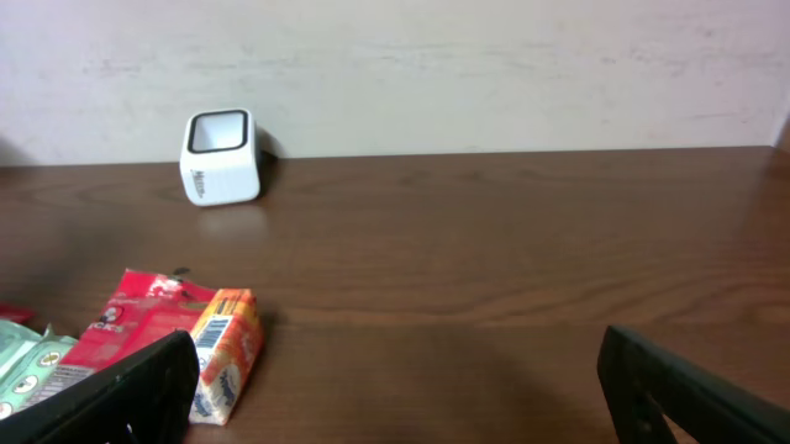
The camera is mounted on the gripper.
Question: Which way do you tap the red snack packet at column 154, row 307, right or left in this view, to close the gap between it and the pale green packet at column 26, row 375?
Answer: left

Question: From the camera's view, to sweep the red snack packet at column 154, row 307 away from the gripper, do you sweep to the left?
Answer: yes

